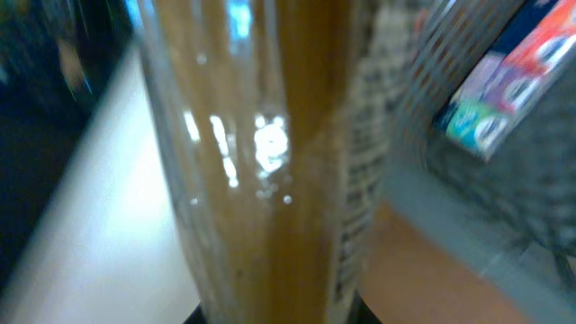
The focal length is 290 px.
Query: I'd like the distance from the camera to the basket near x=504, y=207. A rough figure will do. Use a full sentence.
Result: The camera sees the basket near x=504, y=207 at a depth of 37 centimetres.
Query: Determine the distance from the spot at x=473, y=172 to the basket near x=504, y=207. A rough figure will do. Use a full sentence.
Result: The basket near x=504, y=207 lies at a distance from the spot at x=473, y=172 of about 6 centimetres.
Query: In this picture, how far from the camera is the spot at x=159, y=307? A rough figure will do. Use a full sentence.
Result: The z-distance from the camera to the spot at x=159, y=307 is 56 centimetres.
